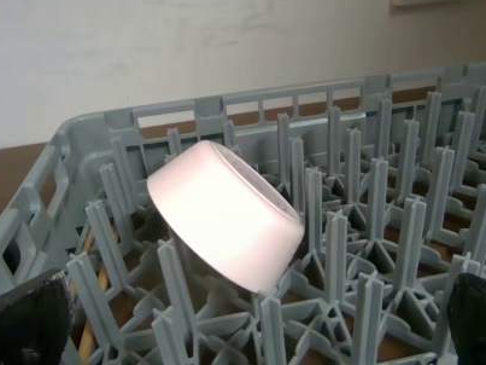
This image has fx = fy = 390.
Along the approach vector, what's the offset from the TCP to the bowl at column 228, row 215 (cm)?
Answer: Around 12.9cm forward.
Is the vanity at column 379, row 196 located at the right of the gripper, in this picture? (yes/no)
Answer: I'd need a view that shows the vanity, and this one doesn't.
